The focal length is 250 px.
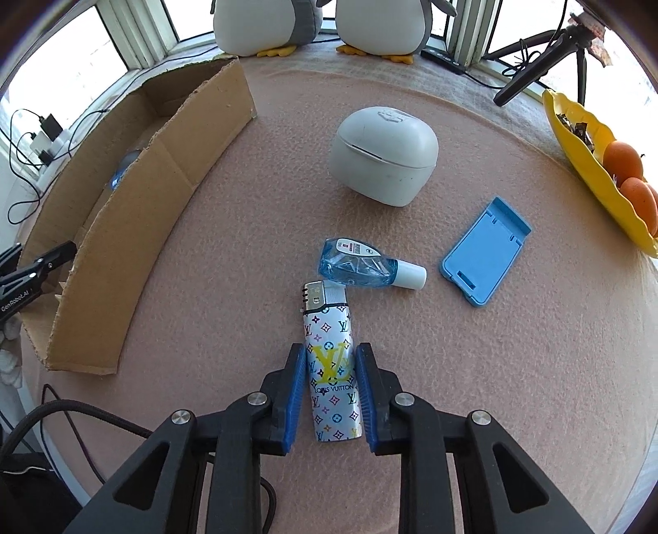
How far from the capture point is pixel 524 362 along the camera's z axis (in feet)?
0.386

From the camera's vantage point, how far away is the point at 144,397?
0.402 feet

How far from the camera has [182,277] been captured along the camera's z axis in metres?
0.145

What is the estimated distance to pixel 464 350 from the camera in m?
0.124

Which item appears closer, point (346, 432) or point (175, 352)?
point (346, 432)

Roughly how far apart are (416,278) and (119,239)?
0.553 feet

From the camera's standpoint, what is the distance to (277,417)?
0.237 ft

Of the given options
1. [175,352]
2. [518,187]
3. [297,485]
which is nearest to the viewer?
[297,485]

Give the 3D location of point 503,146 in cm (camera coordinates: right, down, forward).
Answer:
(16.1, -12.9, 16.9)

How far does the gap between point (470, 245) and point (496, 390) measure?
8.9 cm

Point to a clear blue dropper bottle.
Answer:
(356, 267)

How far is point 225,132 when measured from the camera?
0.162 meters

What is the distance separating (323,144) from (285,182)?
45 millimetres

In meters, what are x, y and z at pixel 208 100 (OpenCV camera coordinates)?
(-0.084, -0.128, 0.126)

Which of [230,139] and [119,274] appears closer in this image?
[119,274]

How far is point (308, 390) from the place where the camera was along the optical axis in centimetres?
12.1

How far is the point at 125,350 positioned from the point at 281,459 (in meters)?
0.129

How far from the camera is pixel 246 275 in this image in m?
0.143

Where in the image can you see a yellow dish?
(584, 156)

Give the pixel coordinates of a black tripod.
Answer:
(531,74)

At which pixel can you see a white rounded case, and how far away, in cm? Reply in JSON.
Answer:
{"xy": [385, 154], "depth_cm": 10.3}

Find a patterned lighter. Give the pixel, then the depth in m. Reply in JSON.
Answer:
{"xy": [329, 329], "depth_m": 0.119}

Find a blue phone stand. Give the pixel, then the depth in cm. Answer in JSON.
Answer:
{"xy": [485, 251], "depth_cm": 13.6}
